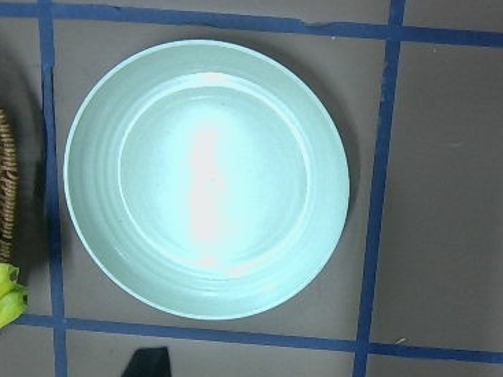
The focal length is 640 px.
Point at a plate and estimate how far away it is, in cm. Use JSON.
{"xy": [206, 170], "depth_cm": 45.4}
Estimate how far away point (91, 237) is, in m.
0.451
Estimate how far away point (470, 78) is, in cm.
43.6
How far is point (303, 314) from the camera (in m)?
0.489
